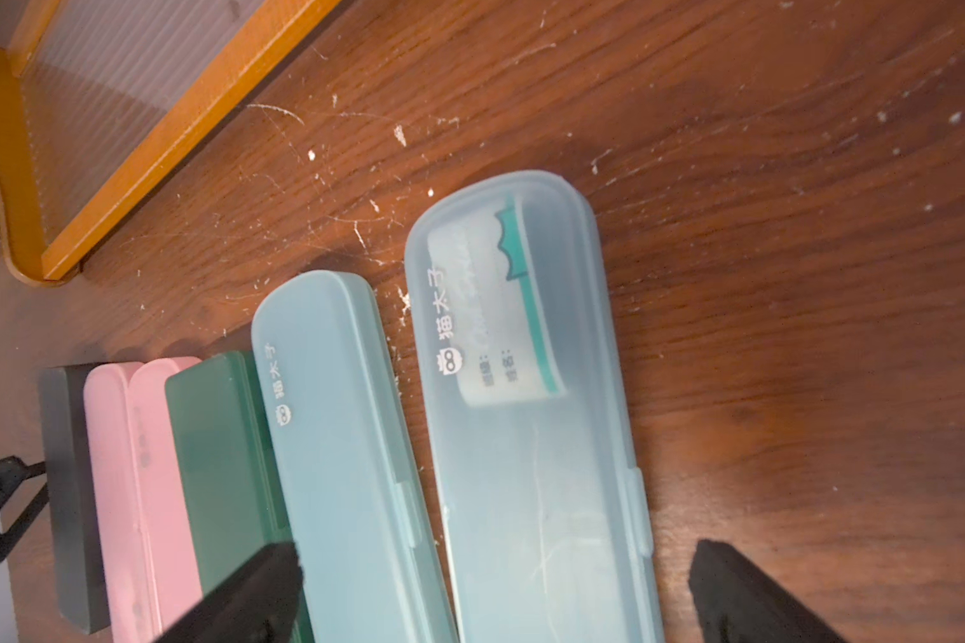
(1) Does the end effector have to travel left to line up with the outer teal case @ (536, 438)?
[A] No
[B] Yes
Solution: [A] No
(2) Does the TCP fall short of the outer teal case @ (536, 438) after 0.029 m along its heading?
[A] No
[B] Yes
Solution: [B] Yes
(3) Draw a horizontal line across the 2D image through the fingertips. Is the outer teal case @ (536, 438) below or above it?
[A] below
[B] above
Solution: [B] above
